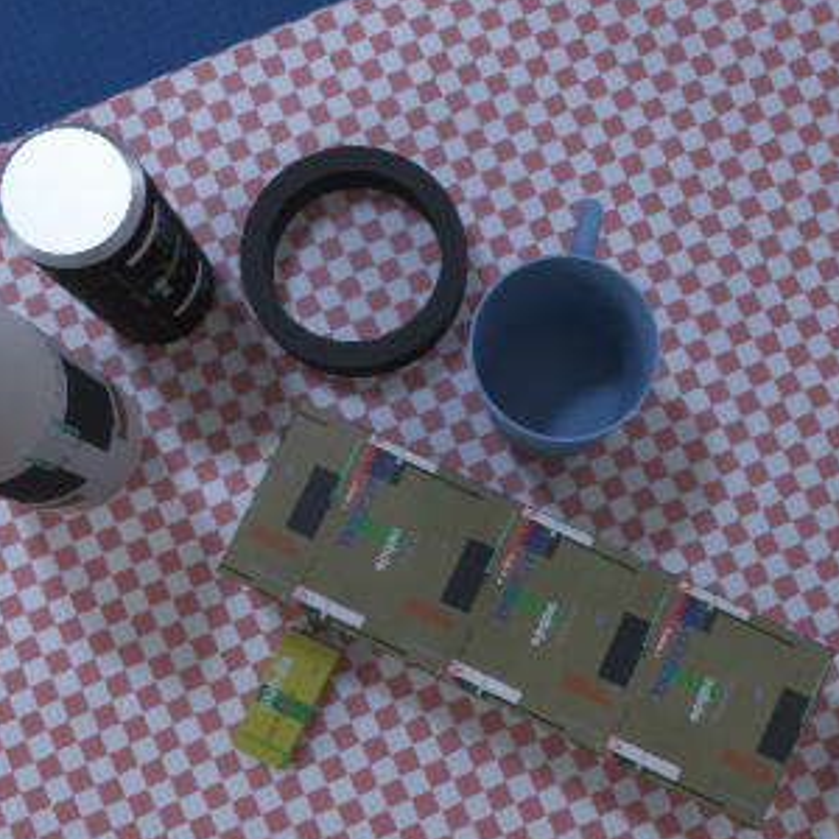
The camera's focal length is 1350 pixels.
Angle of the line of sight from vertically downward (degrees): 10
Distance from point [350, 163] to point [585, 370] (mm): 136
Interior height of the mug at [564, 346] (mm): 86
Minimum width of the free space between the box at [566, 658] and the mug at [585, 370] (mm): 23
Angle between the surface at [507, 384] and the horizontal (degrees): 0
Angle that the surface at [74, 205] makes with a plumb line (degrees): 90
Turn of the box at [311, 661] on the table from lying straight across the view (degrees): 64
